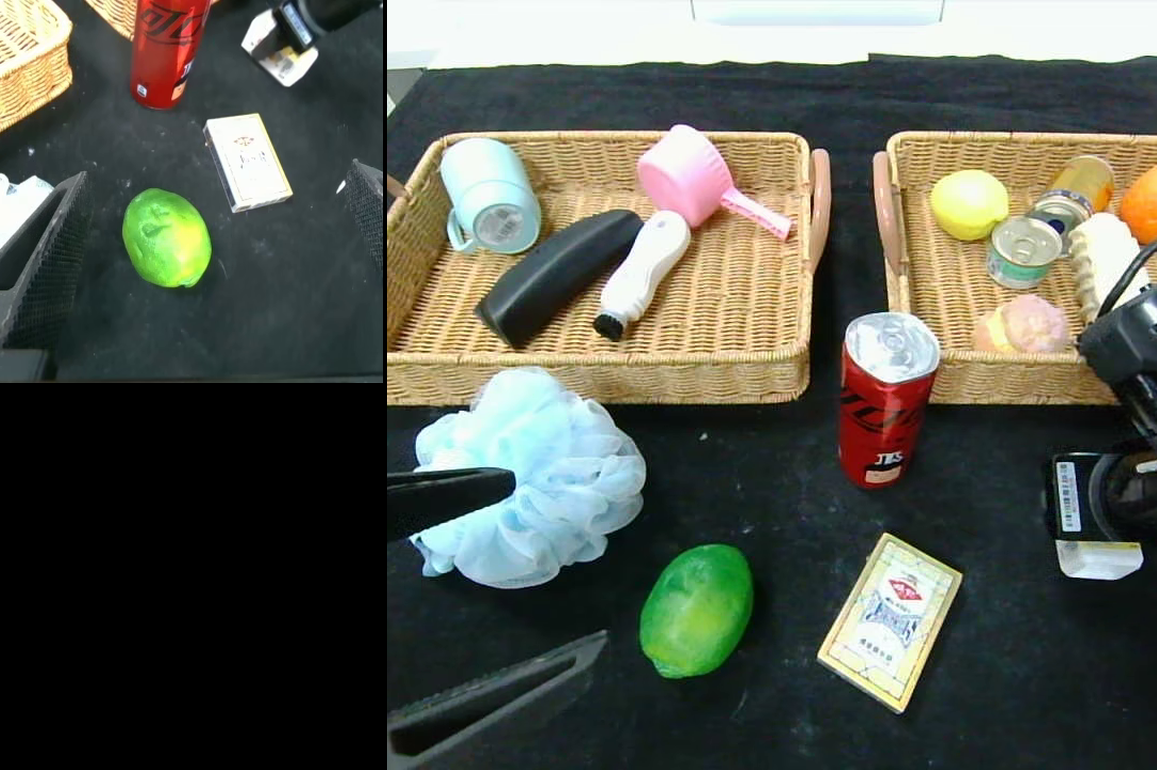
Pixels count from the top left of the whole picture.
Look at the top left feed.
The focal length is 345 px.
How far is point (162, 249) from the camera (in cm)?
24.4
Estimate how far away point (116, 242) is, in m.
0.30
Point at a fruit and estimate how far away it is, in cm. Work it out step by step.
Position in the image: (166, 237)
Edges: (166, 191), (166, 287)
Size in pixels = 287 − 191 = 96 px
Actual size ≈ 7.3 cm
Distance from the camera = focal length × actual size ÷ size in pixels = 345 × 7.3 ÷ 96 = 26.2 cm
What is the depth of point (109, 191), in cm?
31.2
